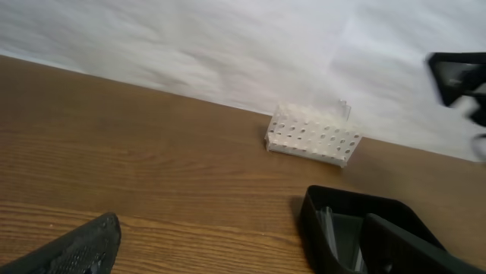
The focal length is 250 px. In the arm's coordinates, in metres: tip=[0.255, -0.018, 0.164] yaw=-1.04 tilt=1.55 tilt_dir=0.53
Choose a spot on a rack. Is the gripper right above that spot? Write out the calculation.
Rack: at (313, 137)
Going straight down, the gripper lands: below the image
Error right in the image: about 0.167 m
Error up in the image: about 0.387 m
Image right, in the arm's axes = (cos(yaw), sin(yaw)) = (cos(-1.04), sin(-1.04)) = (0.506, -0.862)
Image up, in the arm's axes = (-sin(yaw), cos(yaw)) = (0.862, 0.506)
Move = error right * image right + error up * image up = 0.167 * (0.506, -0.862) + 0.387 * (0.862, 0.506) = (0.418, 0.052) m
New position = tip + move = (0.255, -0.018) + (0.418, 0.052) = (0.673, 0.034) m
Distance to move = sqrt(0.418^2 + 0.052^2) = 0.421 m
Lined up (within 0.02 m)? 0.421 >= 0.02, so no
